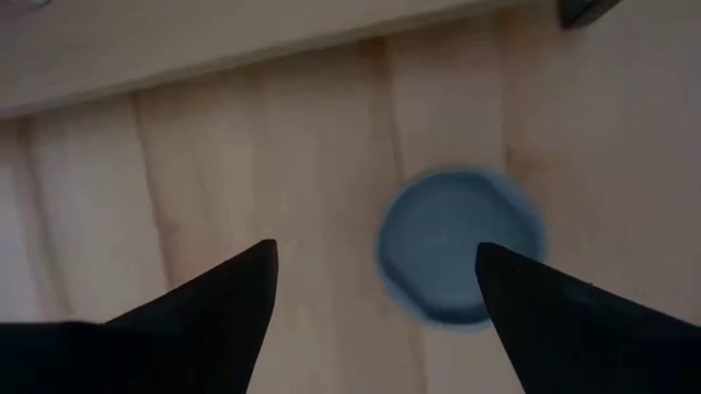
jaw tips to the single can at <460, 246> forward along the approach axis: 3.8 cm.
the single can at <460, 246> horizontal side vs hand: Right.
